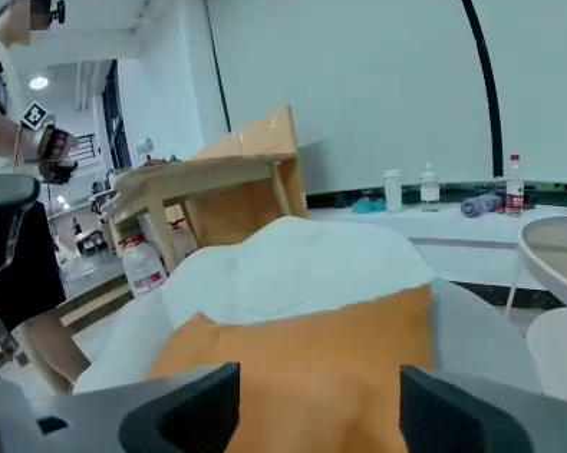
The point at <300, 235> is at a depth of 48.8 cm.
The extra depth of the point at <373, 288> over the point at <394, 336> is 14.6 cm.
Comparing the point at <139, 293> and the point at <358, 264>, the more distant object is the point at <139, 293>.
Measured from the camera, the farther of the point at <300, 267> and the point at <145, 93> is the point at <145, 93>.
The estimated distance from the point at <373, 288> to the point at <394, 336> is 15.1 cm.
